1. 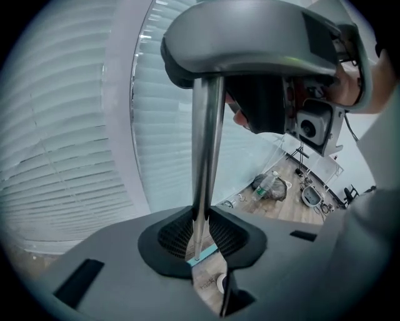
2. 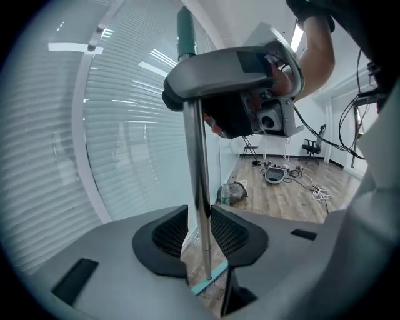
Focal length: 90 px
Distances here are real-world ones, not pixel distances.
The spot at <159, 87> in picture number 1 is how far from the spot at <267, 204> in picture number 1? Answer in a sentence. The estimated distance from the spot at <159, 87> in picture number 1 to the spot at <267, 204> in picture number 1 is 1.102 metres.
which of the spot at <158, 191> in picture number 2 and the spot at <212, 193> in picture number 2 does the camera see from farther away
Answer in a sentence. Between the spot at <212, 193> in picture number 2 and the spot at <158, 191> in picture number 2, the one that lies farther from the camera is the spot at <212, 193> in picture number 2.
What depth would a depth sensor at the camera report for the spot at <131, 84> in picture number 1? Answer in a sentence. The spot at <131, 84> in picture number 1 is at a depth of 0.084 metres.
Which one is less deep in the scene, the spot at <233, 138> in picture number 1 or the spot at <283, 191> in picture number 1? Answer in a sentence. Between the spot at <233, 138> in picture number 1 and the spot at <283, 191> in picture number 1, the one closer to the camera is the spot at <233, 138> in picture number 1.
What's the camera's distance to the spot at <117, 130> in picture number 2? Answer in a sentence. The spot at <117, 130> in picture number 2 appears at a camera distance of 0.238 metres.
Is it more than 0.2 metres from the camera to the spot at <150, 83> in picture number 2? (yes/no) Yes
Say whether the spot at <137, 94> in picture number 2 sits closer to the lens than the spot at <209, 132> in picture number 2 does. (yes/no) Yes
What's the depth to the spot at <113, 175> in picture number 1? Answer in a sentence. The image puts the spot at <113, 175> in picture number 1 at a depth of 0.136 metres.
